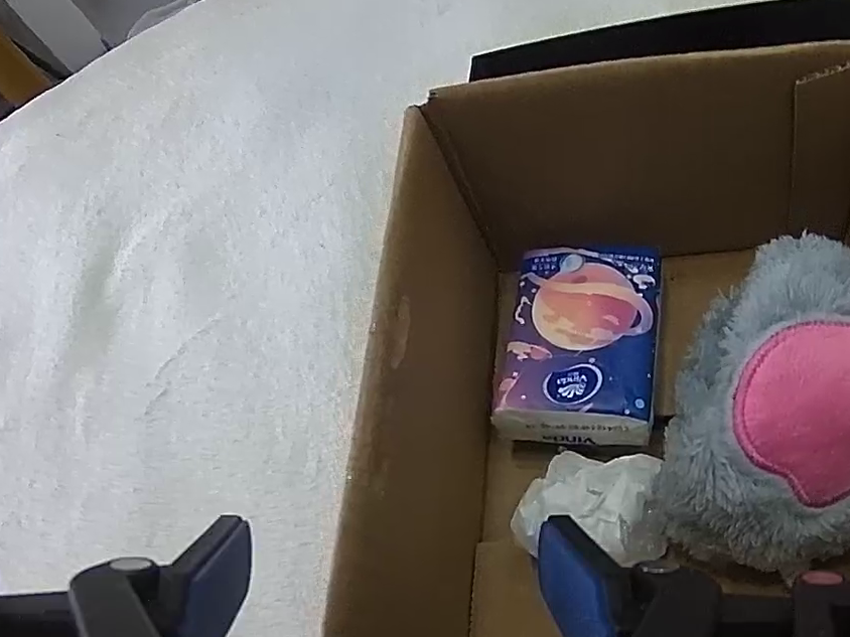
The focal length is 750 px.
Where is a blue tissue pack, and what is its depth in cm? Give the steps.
Pixel: (576, 360)
Endpoints: (503, 341), (655, 350)
Span in the image = √((655 - 503)² + (350 - 341)²) = 152 px
Real span ≈ 4.9 cm
Depth = focal length × real span / span in the image = 750 × 4.9 / 152 = 24.2 cm
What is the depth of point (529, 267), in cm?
25.8
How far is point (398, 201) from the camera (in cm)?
20.6
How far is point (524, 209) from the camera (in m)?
0.256
